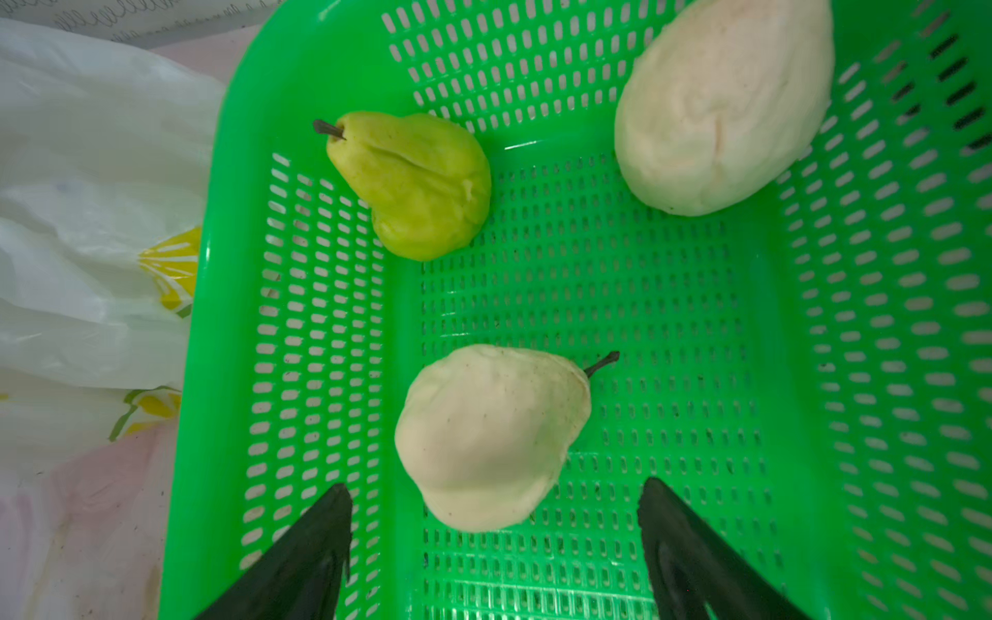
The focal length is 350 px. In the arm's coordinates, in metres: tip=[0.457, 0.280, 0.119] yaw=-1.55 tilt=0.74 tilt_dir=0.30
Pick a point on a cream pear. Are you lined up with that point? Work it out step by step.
Cream pear: at (489, 434)
Going straight down, the gripper lands at: (513, 478)
Error right in the image ≈ -0.008 m
Error up in the image ≈ 0.014 m
Image right, in the arm's axes = (cos(yaw), sin(yaw)) = (cos(-1.55), sin(-1.55)) = (0.021, -1.000)
Image up, in the arm's axes = (-sin(yaw), cos(yaw)) = (1.000, 0.021)
Move = error right × image right + error up × image up = -0.008 × (0.021, -1.000) + 0.014 × (1.000, 0.021) = (0.014, 0.008) m
Goal = tip + move = (0.457, 0.280) + (0.014, 0.008) = (0.471, 0.288) m
Length of the move = √(0.014² + 0.008²) = 0.016 m
Lined up (within 0.02 m)? 0.016 < 0.02, so yes
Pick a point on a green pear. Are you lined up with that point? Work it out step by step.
Green pear: at (414, 182)
Going straight down, the gripper lands at: (513, 478)
Error right in the image ≈ -0.043 m
Error up in the image ≈ 0.112 m
Image right, in the arm's axes = (cos(yaw), sin(yaw)) = (cos(-1.55), sin(-1.55)) = (0.021, -1.000)
Image up, in the arm's axes = (-sin(yaw), cos(yaw)) = (1.000, 0.021)
Move = error right × image right + error up × image up = -0.043 × (0.021, -1.000) + 0.112 × (1.000, 0.021) = (0.111, 0.045) m
Goal = tip + move = (0.457, 0.280) + (0.111, 0.045) = (0.568, 0.325) m
Length of the move = √(0.111² + 0.045²) = 0.120 m
Lined up (within 0.02 m)? 0.120 ≥ 0.02, so no
